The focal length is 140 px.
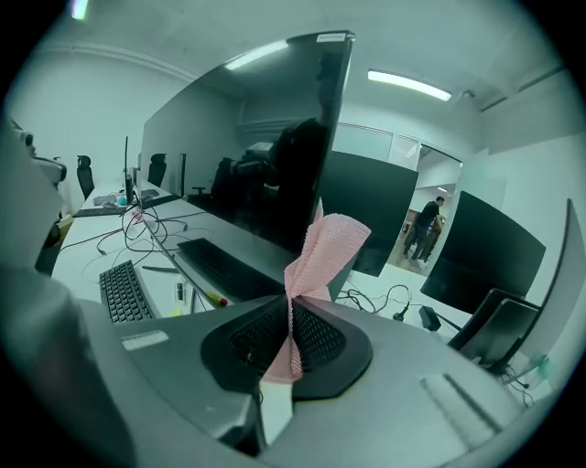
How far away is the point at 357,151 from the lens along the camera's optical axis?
6.757 feet

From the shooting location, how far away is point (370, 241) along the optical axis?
1.292 ft

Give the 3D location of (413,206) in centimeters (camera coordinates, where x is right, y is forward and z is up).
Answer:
(224.6, 208.7, 42.7)

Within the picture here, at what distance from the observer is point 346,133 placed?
6.737ft

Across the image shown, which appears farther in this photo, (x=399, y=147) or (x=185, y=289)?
(x=399, y=147)

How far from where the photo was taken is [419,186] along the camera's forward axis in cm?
192.7

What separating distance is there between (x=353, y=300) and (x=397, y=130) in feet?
8.999

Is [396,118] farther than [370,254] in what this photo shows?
Yes

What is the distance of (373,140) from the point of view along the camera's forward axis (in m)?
1.904

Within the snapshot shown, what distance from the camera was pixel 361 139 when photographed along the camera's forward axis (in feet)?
6.502

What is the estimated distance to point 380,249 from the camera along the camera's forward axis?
38.3 centimetres

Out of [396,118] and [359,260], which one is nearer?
[359,260]

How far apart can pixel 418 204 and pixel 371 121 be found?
172.4 centimetres

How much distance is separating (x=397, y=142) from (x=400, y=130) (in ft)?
0.761

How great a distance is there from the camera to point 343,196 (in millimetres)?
418

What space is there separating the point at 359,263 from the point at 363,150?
7.779 ft

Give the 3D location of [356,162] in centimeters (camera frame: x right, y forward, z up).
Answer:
(19.7, 38.4, 20.8)

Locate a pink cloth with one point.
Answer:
[315, 266]
